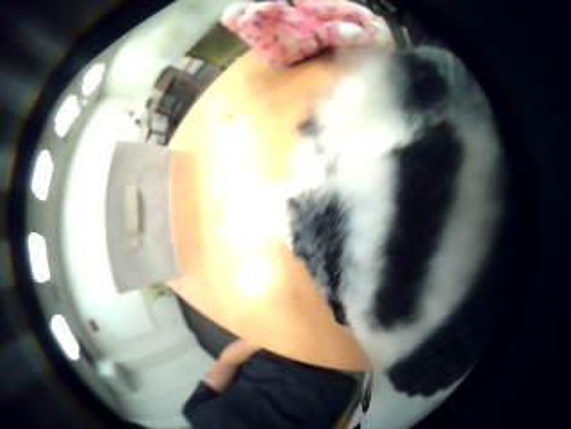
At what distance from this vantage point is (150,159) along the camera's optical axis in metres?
0.265

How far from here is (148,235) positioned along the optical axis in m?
0.244

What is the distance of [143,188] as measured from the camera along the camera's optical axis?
0.816ft

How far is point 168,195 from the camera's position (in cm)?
28.9

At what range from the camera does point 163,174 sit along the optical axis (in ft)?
0.936

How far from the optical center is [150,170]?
0.866ft

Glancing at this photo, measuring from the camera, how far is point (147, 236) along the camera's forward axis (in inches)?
9.46

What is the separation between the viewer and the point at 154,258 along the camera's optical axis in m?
0.242

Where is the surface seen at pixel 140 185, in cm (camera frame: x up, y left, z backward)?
(4.4, 24.5, -24.4)

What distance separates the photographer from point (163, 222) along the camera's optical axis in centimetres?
27.1
